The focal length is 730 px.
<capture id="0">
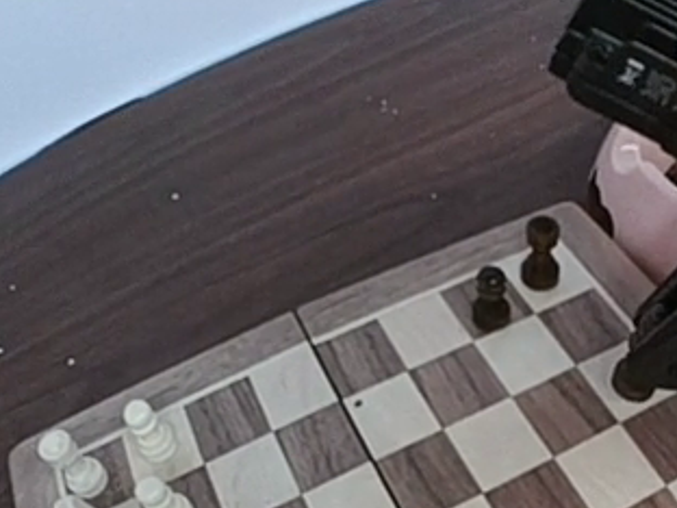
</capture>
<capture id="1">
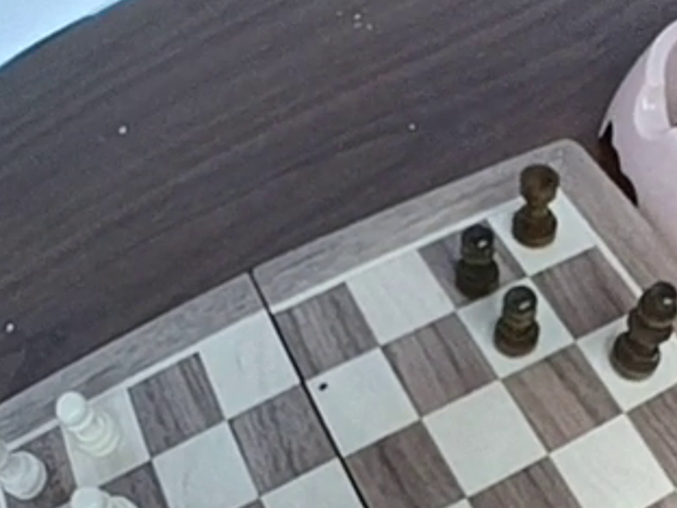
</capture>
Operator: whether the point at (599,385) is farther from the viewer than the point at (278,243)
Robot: No.
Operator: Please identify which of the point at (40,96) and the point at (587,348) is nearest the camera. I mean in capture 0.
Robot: The point at (587,348).
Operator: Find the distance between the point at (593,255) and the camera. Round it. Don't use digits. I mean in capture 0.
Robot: Twelve inches.
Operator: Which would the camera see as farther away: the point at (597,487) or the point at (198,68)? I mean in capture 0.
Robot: The point at (198,68).
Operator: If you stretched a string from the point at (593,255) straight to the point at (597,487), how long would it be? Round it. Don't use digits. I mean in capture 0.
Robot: Five inches.
